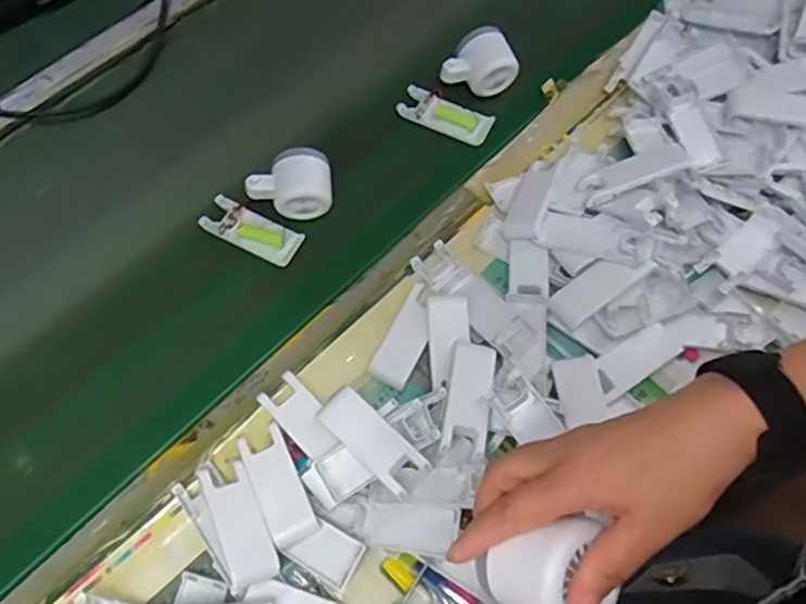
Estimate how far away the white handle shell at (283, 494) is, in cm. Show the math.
Edges: (242, 437), (288, 547)
Real size ~ 10.2 cm
Size in the image = sqrt((288 - 242)**2 + (547 - 437)**2) = 119 px
Focal length ~ 640 px
Depth = focal length * real size / size in the image = 640 * 10.2 / 119 = 54.9 cm
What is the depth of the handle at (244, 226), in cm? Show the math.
Edges: (202, 215), (292, 259)
Real size ~ 10.3 cm
Size in the image = sqrt((292 - 202)**2 + (259 - 215)**2) = 100 px
Depth = focal length * real size / size in the image = 640 * 10.3 / 100 = 65.9 cm
